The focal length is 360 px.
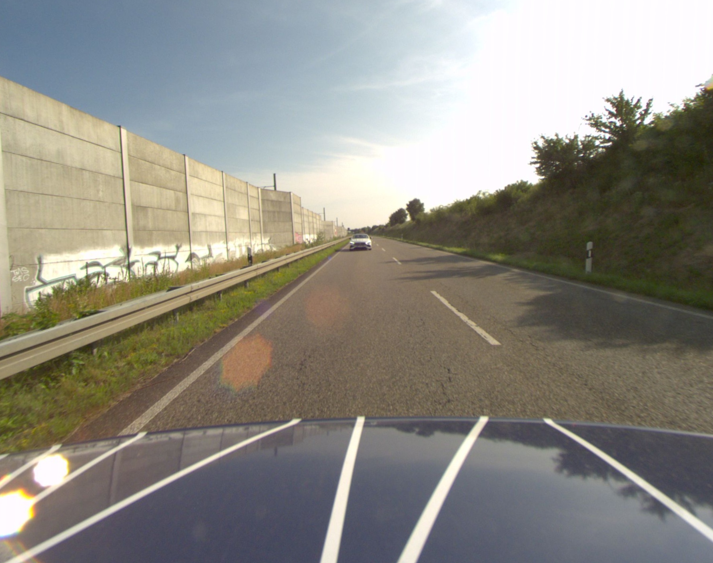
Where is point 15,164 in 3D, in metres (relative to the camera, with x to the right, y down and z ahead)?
(-9.20, -3.17, 9.64)

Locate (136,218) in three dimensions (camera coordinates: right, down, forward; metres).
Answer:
(-8.93, -2.59, 14.71)

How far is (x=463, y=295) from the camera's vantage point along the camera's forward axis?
30.1 feet

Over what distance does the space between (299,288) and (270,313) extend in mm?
3251

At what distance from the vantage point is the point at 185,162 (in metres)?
18.5

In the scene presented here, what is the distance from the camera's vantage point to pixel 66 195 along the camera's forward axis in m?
11.3

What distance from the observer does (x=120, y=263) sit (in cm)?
1381

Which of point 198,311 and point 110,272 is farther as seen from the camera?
point 110,272

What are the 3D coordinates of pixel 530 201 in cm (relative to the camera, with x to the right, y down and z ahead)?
(1442, -667, 2930)

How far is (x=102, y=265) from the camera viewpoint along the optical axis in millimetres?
12901

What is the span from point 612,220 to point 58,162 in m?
21.0

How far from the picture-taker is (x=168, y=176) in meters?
17.0

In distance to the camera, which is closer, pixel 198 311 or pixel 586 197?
pixel 198 311

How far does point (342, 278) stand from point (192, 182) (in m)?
11.6

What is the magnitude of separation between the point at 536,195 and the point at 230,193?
22.9m

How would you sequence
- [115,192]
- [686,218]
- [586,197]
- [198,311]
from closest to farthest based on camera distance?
[198,311], [686,218], [115,192], [586,197]

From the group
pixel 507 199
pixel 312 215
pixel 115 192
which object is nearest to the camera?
pixel 115 192

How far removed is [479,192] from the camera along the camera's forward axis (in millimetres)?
35536

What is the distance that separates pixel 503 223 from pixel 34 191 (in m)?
28.0

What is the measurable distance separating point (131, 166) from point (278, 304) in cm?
1037

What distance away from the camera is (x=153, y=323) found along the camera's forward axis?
17.5 feet

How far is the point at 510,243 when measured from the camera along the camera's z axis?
23.1m

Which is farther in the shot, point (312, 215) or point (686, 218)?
point (312, 215)
